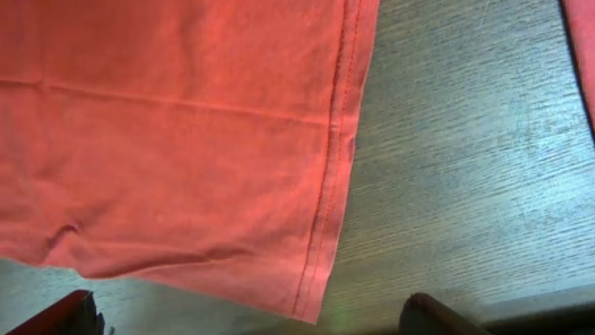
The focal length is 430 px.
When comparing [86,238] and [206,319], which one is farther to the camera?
[206,319]

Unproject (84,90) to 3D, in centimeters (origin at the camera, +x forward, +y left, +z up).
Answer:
(21.2, 11.2, 4.1)

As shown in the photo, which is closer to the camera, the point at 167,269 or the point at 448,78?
the point at 448,78

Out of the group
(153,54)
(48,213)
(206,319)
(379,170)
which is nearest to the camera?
(153,54)

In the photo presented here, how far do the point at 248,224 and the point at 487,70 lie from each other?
0.473 feet

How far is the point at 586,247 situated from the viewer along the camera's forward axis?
0.243 meters

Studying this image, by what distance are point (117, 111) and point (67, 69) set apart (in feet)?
0.108

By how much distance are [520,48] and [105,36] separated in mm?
192

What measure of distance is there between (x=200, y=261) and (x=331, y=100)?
127 millimetres

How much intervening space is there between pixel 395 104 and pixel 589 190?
0.107m

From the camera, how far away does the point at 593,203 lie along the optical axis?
0.231 metres

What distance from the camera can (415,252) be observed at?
0.821ft

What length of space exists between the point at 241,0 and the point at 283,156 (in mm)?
80

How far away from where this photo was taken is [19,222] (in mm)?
253

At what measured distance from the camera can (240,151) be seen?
8.85 inches

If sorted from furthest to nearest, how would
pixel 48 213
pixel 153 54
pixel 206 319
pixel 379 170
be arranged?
1. pixel 206 319
2. pixel 48 213
3. pixel 379 170
4. pixel 153 54

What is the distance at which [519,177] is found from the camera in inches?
8.92

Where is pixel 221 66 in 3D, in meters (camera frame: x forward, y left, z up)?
(0.204, 0.037, 0.049)

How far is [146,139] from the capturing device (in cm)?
22.4

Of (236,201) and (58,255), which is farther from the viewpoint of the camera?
(58,255)

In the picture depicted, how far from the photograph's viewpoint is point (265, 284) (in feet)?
0.865

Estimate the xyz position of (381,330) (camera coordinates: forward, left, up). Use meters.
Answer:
(0.278, -0.052, -0.102)

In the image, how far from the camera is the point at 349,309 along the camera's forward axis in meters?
0.272
